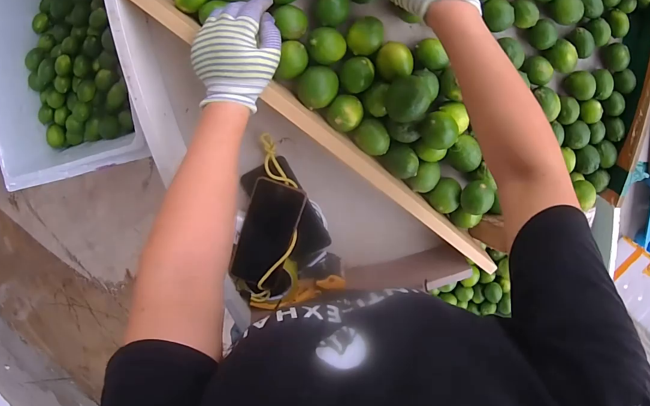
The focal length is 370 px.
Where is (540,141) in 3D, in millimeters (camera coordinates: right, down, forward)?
(191, -53, 283)

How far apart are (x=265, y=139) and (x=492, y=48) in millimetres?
322

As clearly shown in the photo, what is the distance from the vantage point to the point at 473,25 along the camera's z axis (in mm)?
307

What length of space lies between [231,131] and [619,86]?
2.073 feet

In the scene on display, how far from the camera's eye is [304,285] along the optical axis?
2.041 feet

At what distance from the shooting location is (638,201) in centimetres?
133.9

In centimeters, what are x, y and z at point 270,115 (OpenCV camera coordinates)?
(-8.1, -12.5, 52.0)

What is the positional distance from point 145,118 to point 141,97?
0.03m

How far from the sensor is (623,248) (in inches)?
54.55

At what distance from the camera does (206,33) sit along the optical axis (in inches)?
13.86

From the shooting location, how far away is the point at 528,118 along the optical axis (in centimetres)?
28.6

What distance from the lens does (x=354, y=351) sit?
22.9cm

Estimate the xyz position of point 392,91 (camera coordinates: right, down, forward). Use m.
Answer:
(0.085, -0.141, 0.447)

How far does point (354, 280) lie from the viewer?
780 millimetres

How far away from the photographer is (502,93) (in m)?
0.29
